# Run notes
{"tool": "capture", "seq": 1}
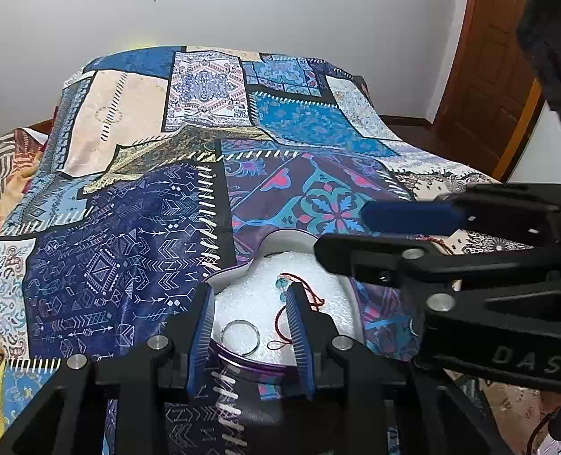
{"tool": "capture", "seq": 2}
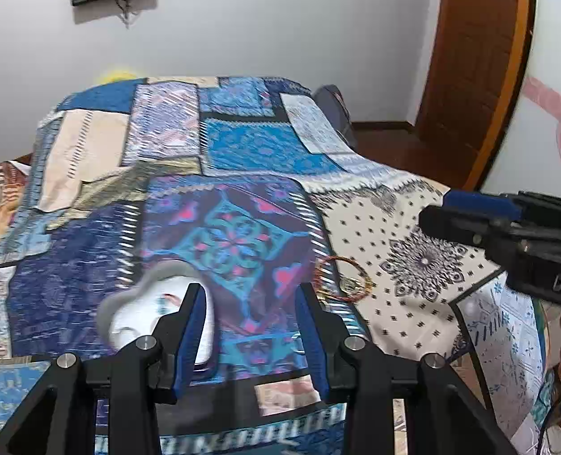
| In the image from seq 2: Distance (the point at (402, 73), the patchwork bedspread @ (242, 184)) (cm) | 197.3 |
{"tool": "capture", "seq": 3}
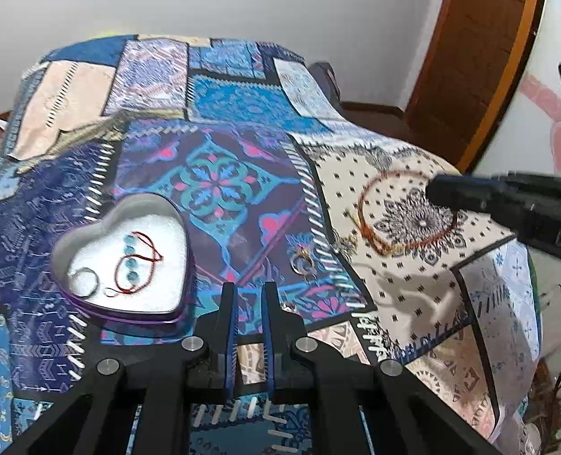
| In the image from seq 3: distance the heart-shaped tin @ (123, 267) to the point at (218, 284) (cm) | 6.7 |
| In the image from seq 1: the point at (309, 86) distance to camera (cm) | 61.7 |
